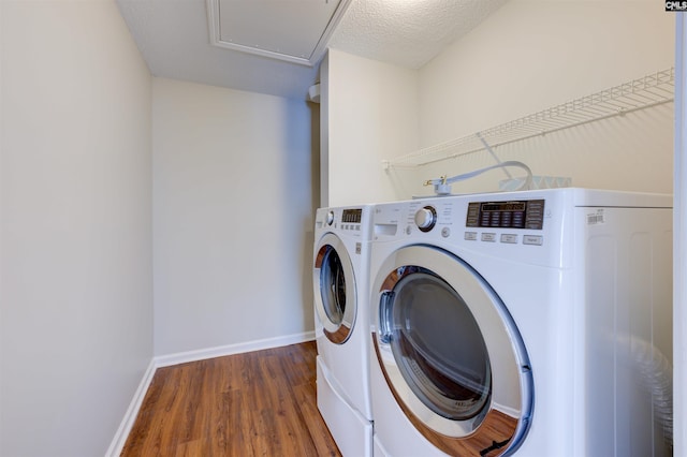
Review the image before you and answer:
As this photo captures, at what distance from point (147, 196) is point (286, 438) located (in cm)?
176

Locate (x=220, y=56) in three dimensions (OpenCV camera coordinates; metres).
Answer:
(-0.82, -1.14, 1.86)

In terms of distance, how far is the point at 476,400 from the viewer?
0.70 m

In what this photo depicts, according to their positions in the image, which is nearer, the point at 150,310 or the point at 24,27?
the point at 24,27

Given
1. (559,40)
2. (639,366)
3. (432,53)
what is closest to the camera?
(639,366)

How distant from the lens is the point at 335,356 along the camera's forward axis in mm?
1296

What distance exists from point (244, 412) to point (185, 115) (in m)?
2.12

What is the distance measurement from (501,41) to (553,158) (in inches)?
27.8

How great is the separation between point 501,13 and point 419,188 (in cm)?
107

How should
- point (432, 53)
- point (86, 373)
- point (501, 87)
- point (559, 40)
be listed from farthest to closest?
point (432, 53) > point (501, 87) > point (559, 40) > point (86, 373)

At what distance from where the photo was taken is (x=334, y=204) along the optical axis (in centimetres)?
182

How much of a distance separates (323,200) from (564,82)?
1.37 metres

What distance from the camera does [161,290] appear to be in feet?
6.95

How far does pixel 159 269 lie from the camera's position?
6.95 ft

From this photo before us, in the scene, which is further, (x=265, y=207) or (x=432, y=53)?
(x=265, y=207)

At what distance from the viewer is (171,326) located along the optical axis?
2.15 meters

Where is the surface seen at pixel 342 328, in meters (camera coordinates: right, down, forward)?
(0.00, 0.43, 1.20)

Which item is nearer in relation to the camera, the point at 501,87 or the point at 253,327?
the point at 501,87

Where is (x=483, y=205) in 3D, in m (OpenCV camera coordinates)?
(0.31, -0.05, 0.63)

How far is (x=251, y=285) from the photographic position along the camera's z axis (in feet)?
7.81

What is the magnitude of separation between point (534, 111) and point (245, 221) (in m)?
2.07

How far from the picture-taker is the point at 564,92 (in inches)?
47.7

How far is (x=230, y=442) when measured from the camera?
1.39 meters
